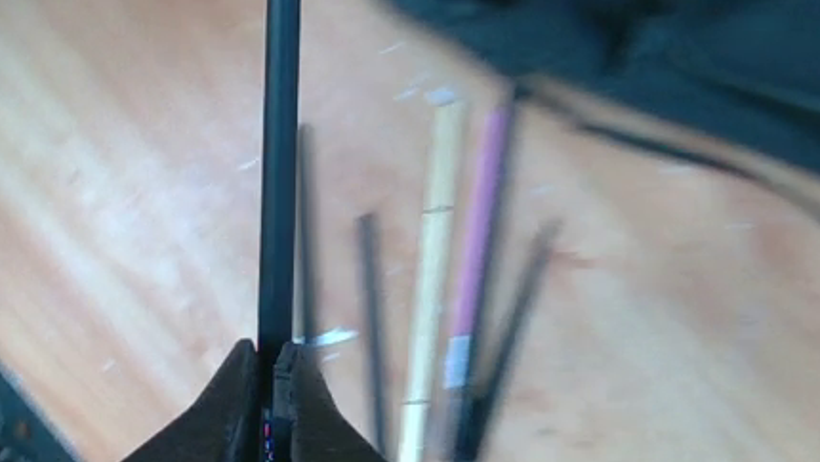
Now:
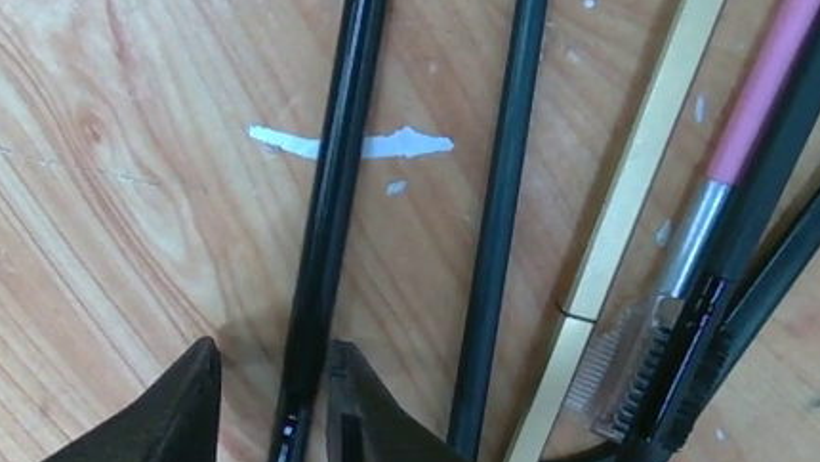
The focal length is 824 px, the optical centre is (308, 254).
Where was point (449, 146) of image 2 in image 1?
[351, 335]
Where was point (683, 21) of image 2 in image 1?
[429, 274]
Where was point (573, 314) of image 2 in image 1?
[411, 402]
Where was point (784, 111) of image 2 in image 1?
[477, 303]
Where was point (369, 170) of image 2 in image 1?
[319, 350]
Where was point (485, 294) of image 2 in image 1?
[376, 398]
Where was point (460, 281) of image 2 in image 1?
[367, 394]
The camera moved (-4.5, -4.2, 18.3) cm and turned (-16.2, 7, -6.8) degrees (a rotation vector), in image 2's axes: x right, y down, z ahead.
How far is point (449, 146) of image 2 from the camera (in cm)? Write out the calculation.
In image 1: (351, 335)
Lens distortion: small
With the camera's turn undone = (351, 335) rotated by (16.2, -7, 6.8) degrees = (254, 99)
Parallax in x = 254 - 449 = -195 px
Pixels from centre = 254 - 308 = -54 px
Depth = (focal length · move right - pixels from centre · move ahead) / parallax = (824 · (-4.5) - (-54) · 18.3) / (-195) = (-3708 - (-988.2)) / (-195) = -2719.8 / (-195) = 13.9 cm
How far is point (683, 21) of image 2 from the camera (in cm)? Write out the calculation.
In image 1: (429, 274)
Lens distortion: small
With the camera's turn undone = (429, 274) rotated by (16.2, -7, 6.8) degrees = (340, 46)
Parallax in x = 340 - 683 = -343 px
Pixels from centre = 340 - 308 = 32 px
Depth = (focal length · move right - pixels from centre · move ahead) / parallax = (824 · (-4.5) - 32 · 18.3) / (-343) = (-3708 - 585.6) / (-343) = -4293.6 / (-343) = 12.5 cm
